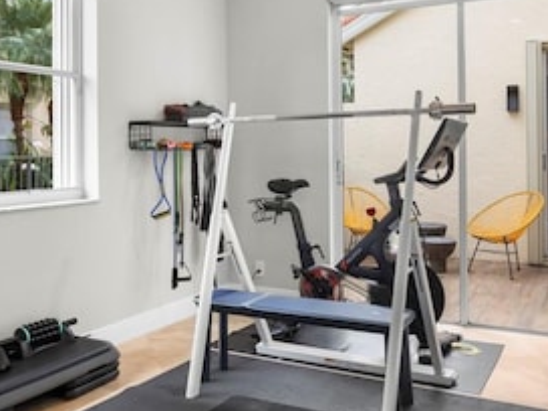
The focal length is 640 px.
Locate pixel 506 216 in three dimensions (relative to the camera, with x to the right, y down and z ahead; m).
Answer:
(1.57, 0.06, 4.53)

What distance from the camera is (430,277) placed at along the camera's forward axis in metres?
3.93

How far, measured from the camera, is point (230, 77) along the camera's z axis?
514 cm

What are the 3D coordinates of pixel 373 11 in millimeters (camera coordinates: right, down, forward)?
(730, -1442, 4688)

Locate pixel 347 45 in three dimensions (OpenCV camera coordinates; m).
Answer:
(0.56, -1.23, 4.87)

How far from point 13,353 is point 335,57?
3045 mm

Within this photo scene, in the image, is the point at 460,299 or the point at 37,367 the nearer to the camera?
the point at 37,367

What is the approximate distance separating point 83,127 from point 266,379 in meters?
1.80

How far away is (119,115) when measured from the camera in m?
4.00

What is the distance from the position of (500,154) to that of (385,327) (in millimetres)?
2096

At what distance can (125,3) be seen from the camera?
13.1ft

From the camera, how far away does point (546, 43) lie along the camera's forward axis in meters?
4.25

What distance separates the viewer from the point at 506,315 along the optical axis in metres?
4.54

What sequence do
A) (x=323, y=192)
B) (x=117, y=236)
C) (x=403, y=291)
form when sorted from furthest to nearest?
1. (x=323, y=192)
2. (x=117, y=236)
3. (x=403, y=291)

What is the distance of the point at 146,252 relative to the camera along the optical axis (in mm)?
4275

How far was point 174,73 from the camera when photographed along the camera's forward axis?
450 cm

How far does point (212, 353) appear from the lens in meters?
3.81

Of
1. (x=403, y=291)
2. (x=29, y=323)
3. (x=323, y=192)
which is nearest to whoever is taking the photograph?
(x=403, y=291)

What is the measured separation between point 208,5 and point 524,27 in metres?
2.29

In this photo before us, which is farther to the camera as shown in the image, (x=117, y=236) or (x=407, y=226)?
(x=117, y=236)

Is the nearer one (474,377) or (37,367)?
(37,367)

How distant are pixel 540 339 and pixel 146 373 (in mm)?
2431

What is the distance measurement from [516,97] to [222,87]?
7.13 feet
